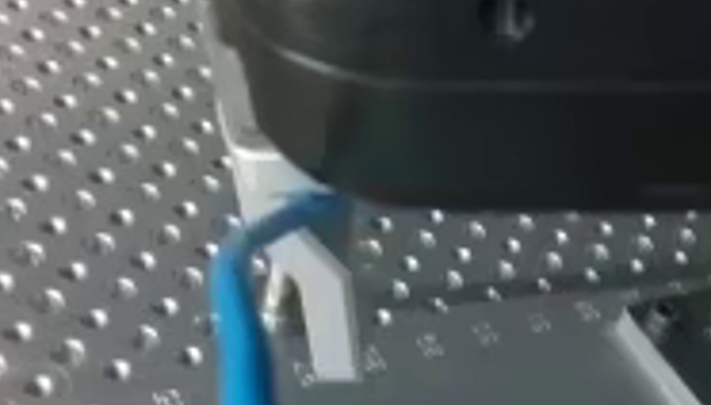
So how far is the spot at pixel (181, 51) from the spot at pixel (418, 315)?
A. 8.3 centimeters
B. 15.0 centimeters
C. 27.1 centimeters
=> B
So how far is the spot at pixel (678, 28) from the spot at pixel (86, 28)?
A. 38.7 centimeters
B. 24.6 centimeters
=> A
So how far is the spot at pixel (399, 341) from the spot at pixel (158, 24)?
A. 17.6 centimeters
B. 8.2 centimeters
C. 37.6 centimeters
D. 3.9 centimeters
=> A
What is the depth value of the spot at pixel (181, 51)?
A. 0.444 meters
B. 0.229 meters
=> A
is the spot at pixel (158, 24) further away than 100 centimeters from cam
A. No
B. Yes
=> A
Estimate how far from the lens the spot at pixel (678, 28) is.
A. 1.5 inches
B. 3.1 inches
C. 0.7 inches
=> B
